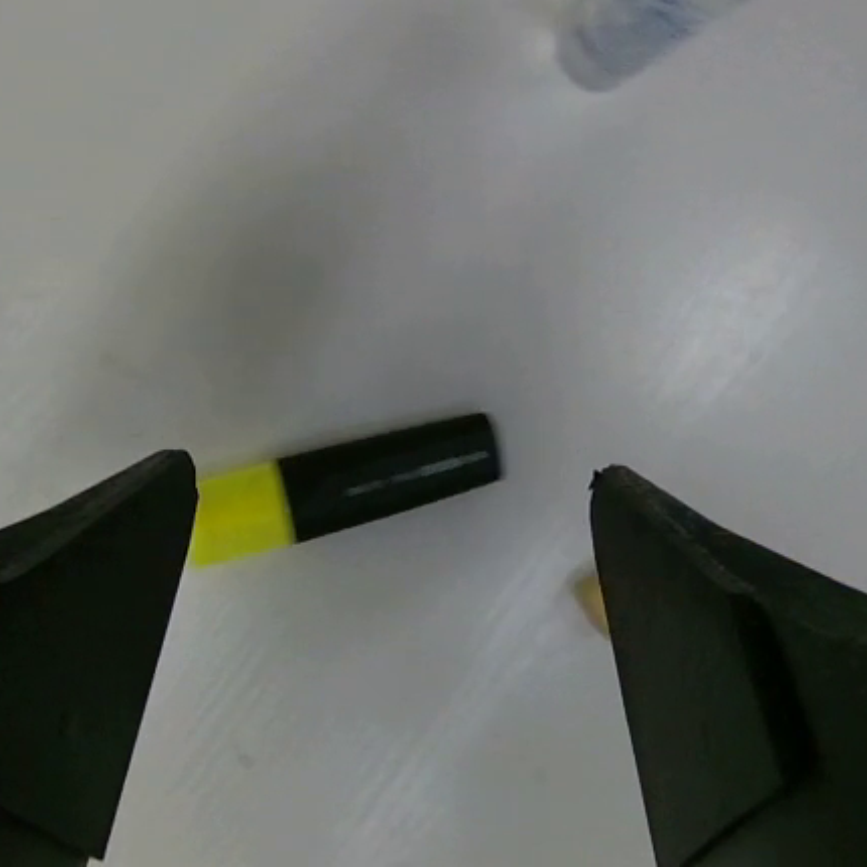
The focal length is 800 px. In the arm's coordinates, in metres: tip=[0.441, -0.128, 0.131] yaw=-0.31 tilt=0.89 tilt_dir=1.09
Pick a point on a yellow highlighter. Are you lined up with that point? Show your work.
Yellow highlighter: pixel (341, 488)
Going straight down, the gripper lands at: (337, 439)
Offset right in the picture ≈ 0.000 m
Offset up in the picture ≈ -0.015 m
Picture right, in the arm's axes = (cos(yaw), sin(yaw)) = (cos(-0.31), sin(-0.31)) = (0.952, -0.305)
Picture up, in the arm's axes = (-sin(yaw), cos(yaw)) = (0.305, 0.952)
Move = offset right × picture right + offset up × picture up = 0.000 × (0.952, -0.305) + (-0.015) × (0.305, 0.952) = (-0.005, -0.014) m
New position = tip + move = (0.441, -0.128) + (-0.005, -0.014) = (0.436, -0.142) m
Length of the move = √((-0.005)² + (-0.014)²) = 0.015 m
Lined up (within 0.02 m)? 0.015 < 0.02, so yes
